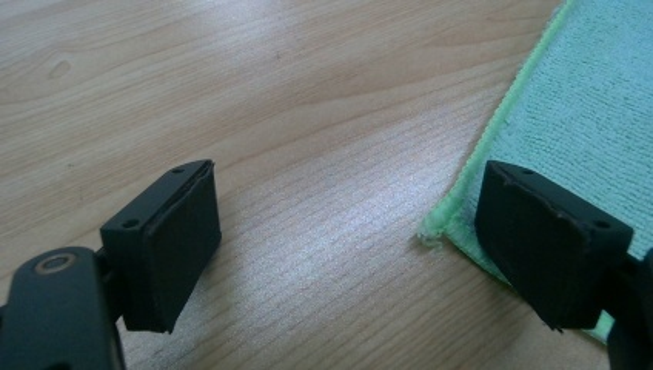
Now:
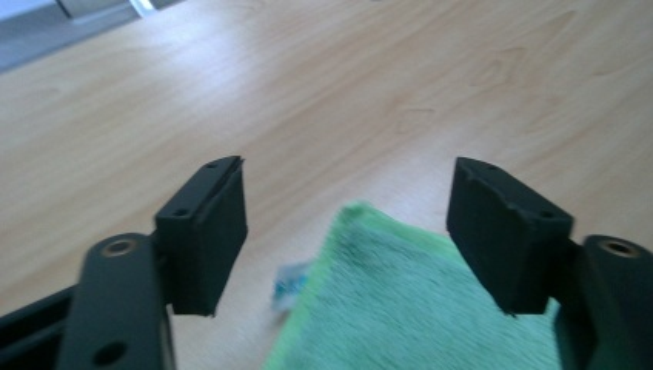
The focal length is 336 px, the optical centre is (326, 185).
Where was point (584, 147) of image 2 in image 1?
out of view
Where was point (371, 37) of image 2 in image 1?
out of view
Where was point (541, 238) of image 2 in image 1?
on the gripper
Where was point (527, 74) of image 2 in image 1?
out of view
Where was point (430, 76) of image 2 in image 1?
out of view
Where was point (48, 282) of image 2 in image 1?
out of view
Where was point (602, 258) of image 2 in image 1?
on the gripper
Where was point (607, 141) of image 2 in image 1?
out of view
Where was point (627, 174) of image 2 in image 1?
out of view
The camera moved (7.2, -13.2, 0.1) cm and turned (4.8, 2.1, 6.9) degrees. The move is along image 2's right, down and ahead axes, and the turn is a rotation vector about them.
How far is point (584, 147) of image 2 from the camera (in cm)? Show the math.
In image 1: out of view, so can't triangulate
Estimated depth ≈ 20.1 cm
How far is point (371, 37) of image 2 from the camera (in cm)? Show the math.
In image 1: out of view, so can't triangulate
Estimated depth ≈ 25.4 cm
